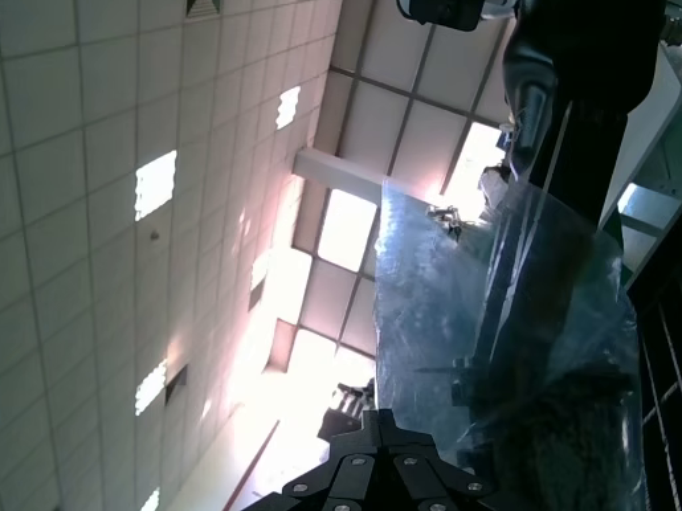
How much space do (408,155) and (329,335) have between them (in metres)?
3.113

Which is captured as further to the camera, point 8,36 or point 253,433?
point 253,433

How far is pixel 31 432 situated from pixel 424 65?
4.333 m

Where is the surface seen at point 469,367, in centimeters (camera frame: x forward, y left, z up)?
(19.9, -4.9, -4.3)

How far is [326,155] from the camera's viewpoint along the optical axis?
5759 millimetres

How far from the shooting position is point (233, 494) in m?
6.954

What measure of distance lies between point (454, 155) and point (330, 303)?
2890mm

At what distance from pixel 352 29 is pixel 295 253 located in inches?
115.69

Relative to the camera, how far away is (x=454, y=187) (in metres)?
5.563

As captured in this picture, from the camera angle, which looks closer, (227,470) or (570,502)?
(570,502)

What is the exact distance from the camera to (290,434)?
784.1 cm

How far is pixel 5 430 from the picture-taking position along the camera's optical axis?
107.34 inches

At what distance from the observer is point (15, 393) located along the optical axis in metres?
2.691

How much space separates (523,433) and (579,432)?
0.80 inches

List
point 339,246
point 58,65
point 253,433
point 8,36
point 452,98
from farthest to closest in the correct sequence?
point 253,433
point 339,246
point 452,98
point 58,65
point 8,36

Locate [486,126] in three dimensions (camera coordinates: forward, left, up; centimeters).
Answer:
(521.4, -149.1, 132.1)

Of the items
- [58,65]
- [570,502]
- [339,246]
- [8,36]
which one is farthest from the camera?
[339,246]

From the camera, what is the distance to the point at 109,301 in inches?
127.75

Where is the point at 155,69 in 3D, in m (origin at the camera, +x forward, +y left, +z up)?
(2.725, 0.977, 0.983)

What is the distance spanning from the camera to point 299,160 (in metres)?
5.574

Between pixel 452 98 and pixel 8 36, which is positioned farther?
pixel 452 98

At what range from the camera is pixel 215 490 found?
6755mm

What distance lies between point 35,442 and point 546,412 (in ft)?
11.593
